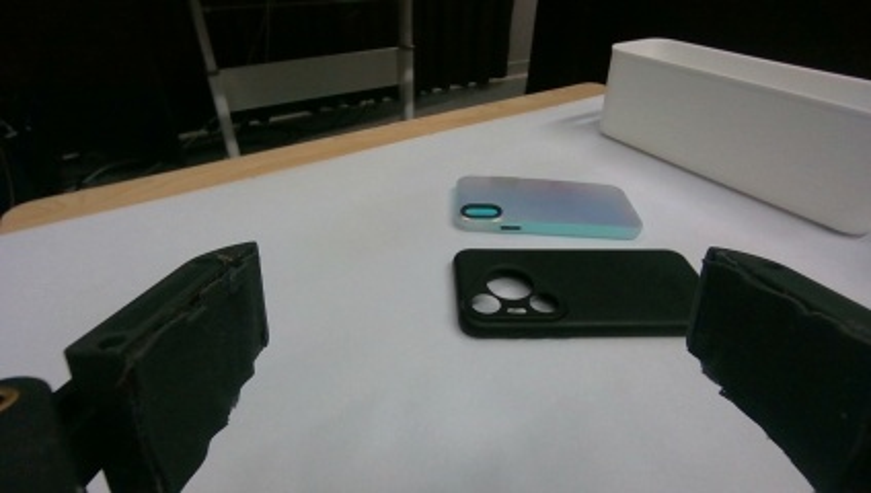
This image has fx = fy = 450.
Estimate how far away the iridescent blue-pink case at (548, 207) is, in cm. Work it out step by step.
True size ≈ 14.7 cm
Edge pixels: (454, 201), (635, 213)
Apparent size = √((635 − 454)² + (213 − 201)²) = 181 px
Depth = focal length × true size ÷ apparent size = 450 × 14.7 ÷ 181 = 36.5 cm
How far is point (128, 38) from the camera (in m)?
1.350
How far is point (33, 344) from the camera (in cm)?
25.0
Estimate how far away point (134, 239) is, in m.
0.330
